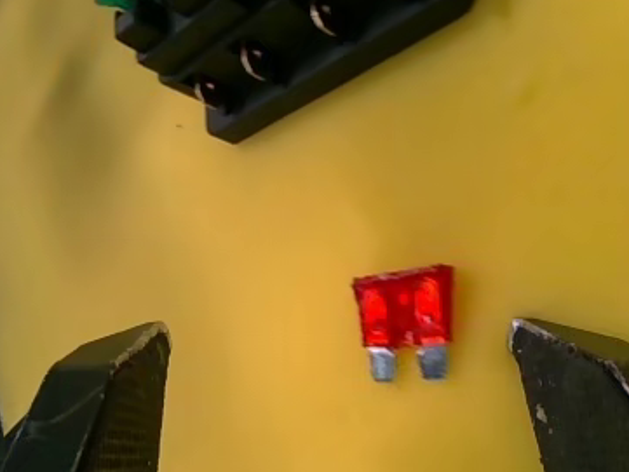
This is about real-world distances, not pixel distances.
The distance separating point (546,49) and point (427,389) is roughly 6 cm.
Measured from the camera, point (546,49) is 11 cm away.
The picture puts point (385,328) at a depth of 12 cm.
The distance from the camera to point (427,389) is 11 cm.
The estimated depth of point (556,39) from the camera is 11 cm.
